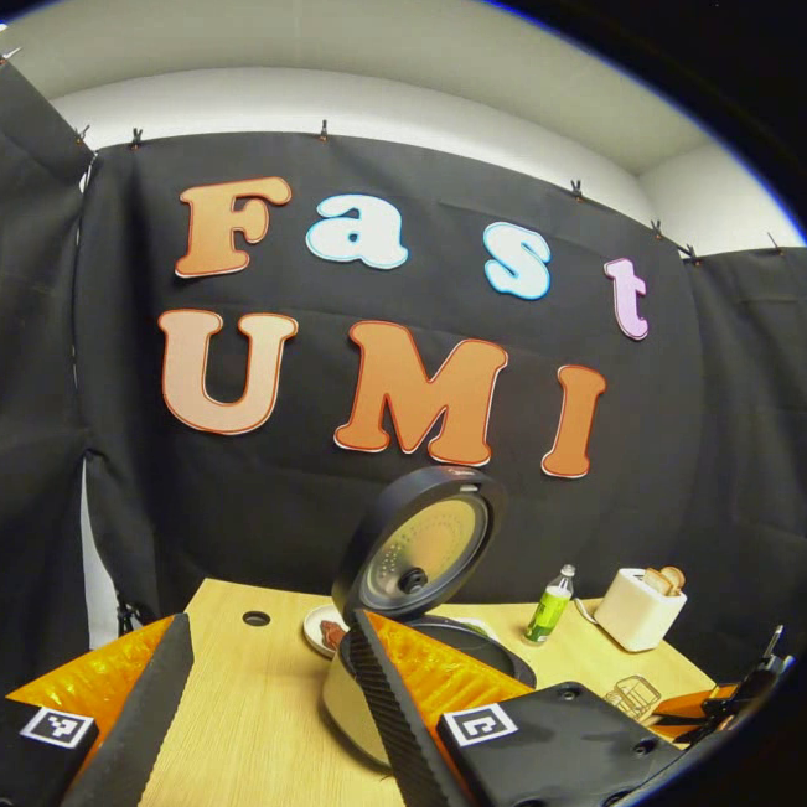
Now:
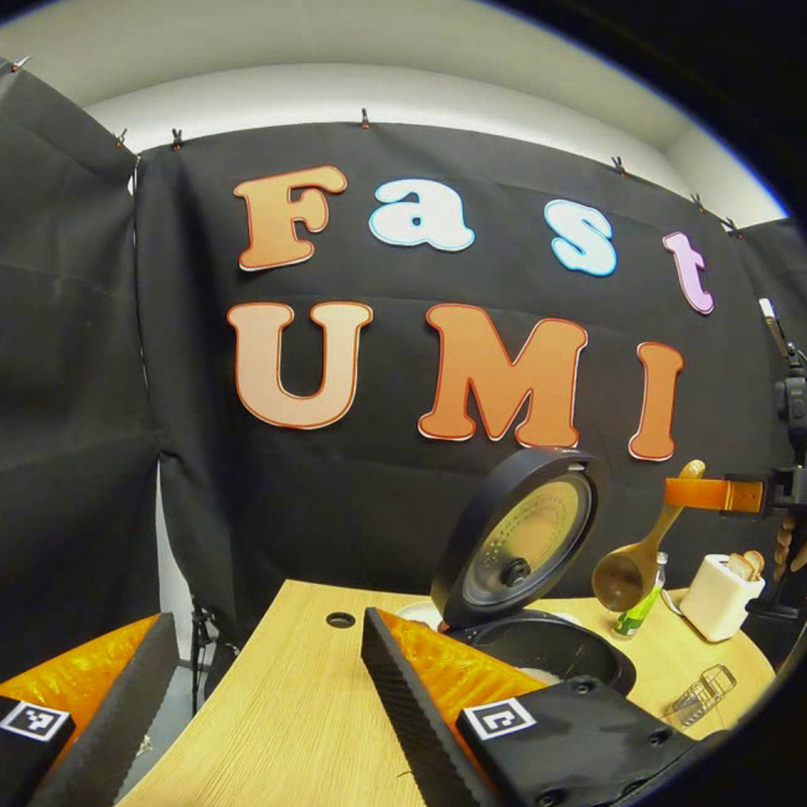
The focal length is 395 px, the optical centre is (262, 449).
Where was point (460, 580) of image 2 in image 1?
[356, 586]
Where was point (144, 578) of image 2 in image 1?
[69, 574]
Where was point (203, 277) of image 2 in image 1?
[141, 279]
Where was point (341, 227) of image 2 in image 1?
[278, 239]
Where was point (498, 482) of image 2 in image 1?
[392, 498]
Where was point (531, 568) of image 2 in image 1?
[428, 577]
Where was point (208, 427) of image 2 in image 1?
[134, 427]
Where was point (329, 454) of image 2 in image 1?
[248, 459]
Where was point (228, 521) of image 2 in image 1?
[150, 520]
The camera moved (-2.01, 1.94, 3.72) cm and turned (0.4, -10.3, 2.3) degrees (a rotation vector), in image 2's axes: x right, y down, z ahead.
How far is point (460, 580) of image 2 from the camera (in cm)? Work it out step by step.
Same point in image 1: (356, 586)
Lens distortion: too large to triangulate
Depth ≈ 37.1 cm
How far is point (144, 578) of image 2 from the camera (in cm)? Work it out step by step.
Same point in image 1: (69, 574)
Lens distortion: too large to triangulate
Depth ≈ 100.8 cm
